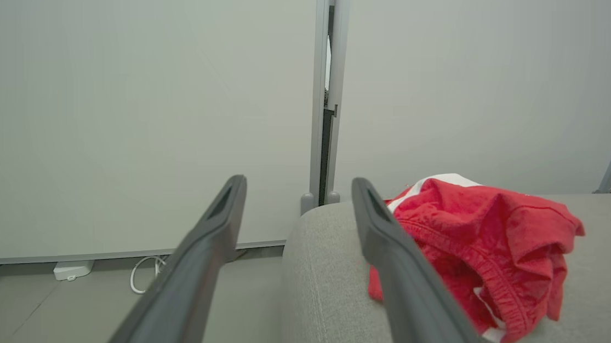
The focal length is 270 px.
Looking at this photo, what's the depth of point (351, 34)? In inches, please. 25.7 inches
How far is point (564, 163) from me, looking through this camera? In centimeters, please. 92.5 centimeters
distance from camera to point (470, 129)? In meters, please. 0.809 meters
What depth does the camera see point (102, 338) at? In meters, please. 0.597 meters
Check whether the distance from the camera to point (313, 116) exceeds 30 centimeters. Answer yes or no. Yes
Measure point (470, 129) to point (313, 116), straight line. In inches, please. 19.2 inches
